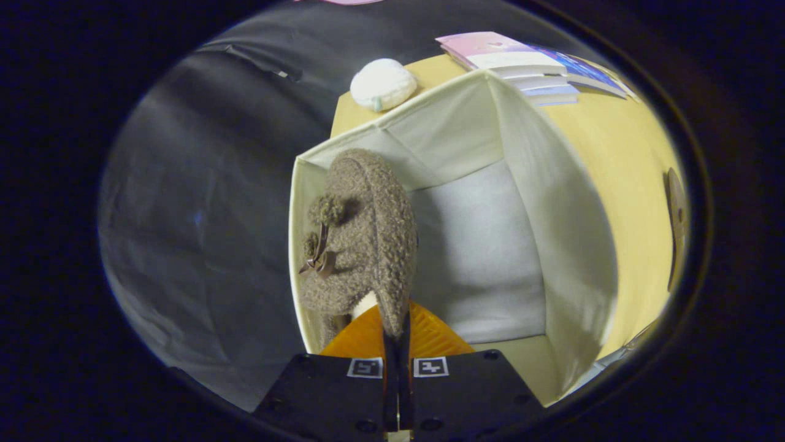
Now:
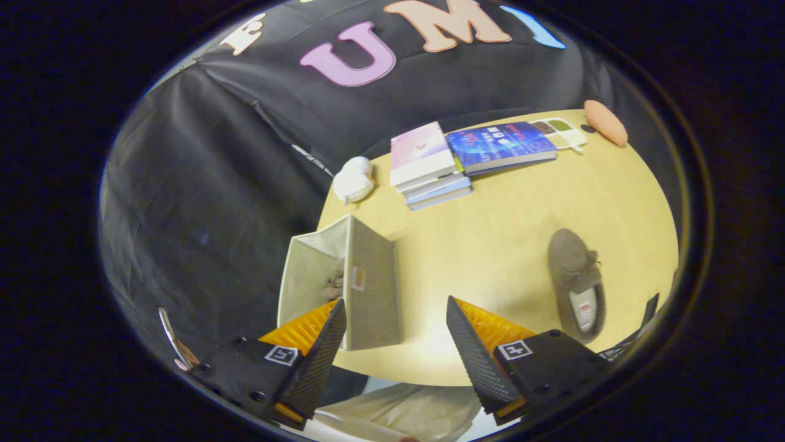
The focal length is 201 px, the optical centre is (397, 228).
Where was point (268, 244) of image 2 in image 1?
[252, 197]
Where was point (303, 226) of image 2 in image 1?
hidden
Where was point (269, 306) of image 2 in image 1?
[276, 295]
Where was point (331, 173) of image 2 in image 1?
[330, 98]
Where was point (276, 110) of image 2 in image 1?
[257, 42]
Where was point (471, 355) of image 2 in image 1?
on the gripper
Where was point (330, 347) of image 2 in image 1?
on the gripper
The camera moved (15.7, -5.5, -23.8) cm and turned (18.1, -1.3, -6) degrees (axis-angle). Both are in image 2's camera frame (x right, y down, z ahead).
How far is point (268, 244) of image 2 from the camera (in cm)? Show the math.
Same point in image 1: (252, 197)
Lens distortion: too large to triangulate
Depth by eye ≈ 65.4 cm
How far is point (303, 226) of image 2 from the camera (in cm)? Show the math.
Same point in image 1: hidden, so can't triangulate
Depth by eye ≈ 83.4 cm
